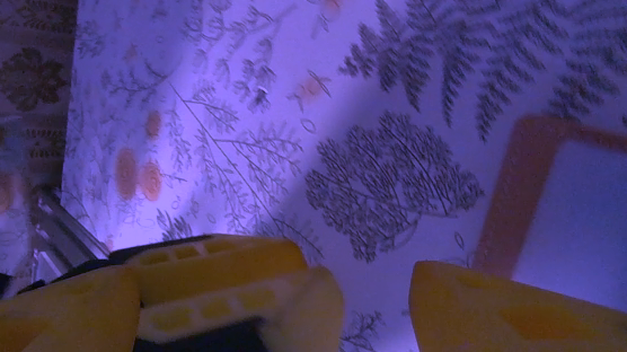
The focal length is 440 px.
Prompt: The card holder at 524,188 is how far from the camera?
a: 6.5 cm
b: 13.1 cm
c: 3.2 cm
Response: b

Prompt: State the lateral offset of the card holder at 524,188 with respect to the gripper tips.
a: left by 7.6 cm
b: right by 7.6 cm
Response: b

